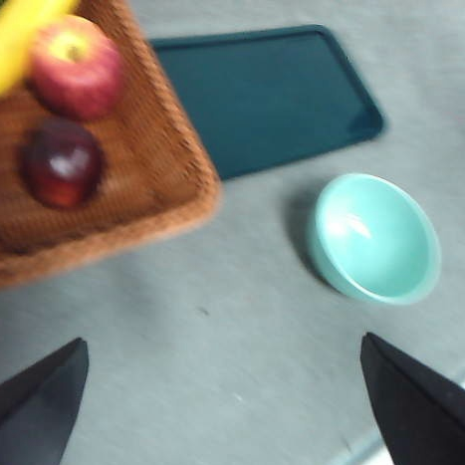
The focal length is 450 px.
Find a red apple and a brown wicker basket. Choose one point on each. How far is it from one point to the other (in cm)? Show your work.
Red apple: at (77, 68), depth ≈ 33.6 cm
Brown wicker basket: at (170, 149), depth ≈ 37.0 cm
Difference in the image plane ≈ 8.4 cm
Depth difference = 37.0 - 33.6 = 3.4 cm
Distance = √(difference in the image plane² + depth difference²) = √(8.4² + 3.4²) = 9.1 cm
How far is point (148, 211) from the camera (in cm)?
38.2
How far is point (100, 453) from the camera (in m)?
0.312
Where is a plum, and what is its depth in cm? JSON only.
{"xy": [62, 162], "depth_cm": 30.9}
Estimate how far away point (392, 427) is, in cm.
10.3
